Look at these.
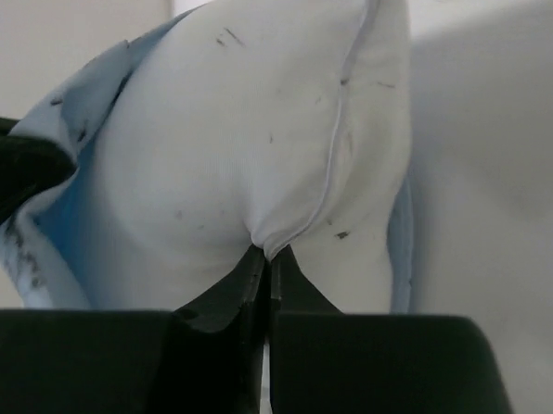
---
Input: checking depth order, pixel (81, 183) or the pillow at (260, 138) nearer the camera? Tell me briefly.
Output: The pillow at (260, 138) is nearer.
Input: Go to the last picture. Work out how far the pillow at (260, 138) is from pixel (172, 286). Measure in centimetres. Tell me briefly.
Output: Straight line: 7.2 cm.
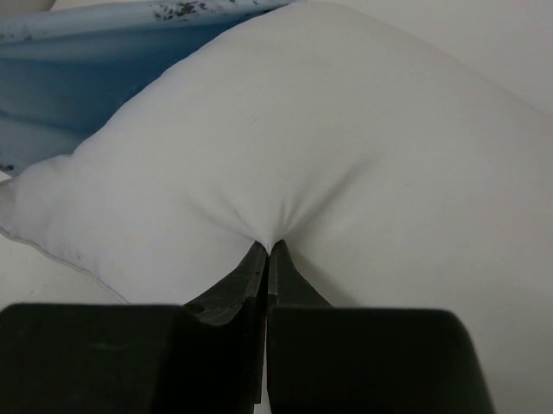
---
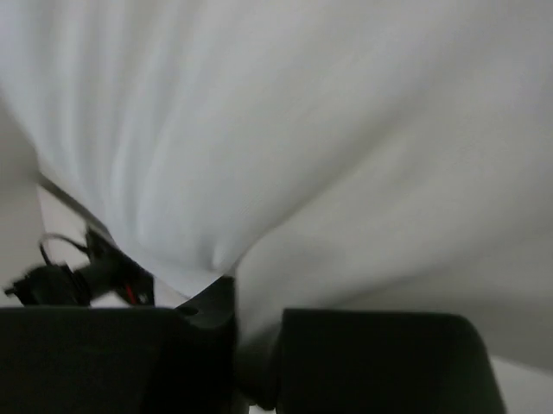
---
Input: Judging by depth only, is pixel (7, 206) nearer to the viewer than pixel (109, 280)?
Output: No
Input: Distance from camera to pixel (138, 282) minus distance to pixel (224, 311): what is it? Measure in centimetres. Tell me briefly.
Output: Pixel (138, 282) is farther by 44.9 cm.
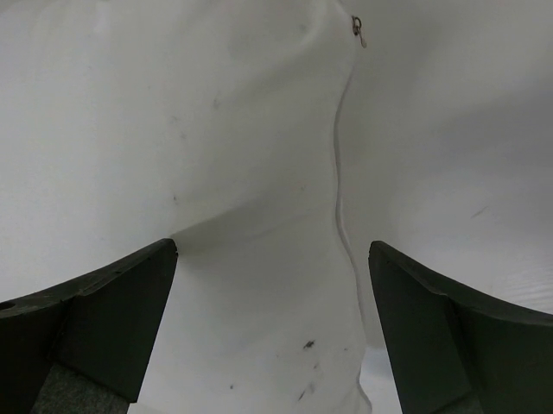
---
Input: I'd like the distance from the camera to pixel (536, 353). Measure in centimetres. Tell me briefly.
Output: Maybe 5.1 cm.
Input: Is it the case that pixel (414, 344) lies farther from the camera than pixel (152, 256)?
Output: No
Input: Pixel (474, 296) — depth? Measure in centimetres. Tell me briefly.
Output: The depth is 8.6 cm.
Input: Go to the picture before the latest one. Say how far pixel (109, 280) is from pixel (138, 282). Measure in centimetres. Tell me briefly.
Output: Around 4.9 cm.
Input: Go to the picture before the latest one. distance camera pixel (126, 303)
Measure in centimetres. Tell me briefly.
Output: 57.4 cm.
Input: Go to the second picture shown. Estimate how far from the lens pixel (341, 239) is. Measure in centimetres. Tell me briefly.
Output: 18.0 cm or so.
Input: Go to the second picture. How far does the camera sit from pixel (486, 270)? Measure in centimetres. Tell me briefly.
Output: Close to 17.2 cm.
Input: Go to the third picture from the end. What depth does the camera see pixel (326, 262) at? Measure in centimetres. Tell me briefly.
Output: Its depth is about 17.7 cm.
